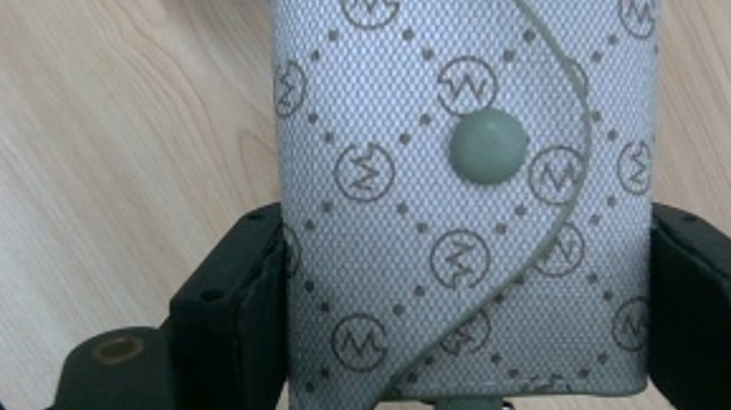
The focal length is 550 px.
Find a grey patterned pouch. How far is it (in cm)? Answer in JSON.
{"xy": [459, 140], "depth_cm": 7.8}
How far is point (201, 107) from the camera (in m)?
0.227
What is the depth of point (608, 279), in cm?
8.3
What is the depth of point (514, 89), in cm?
7.8
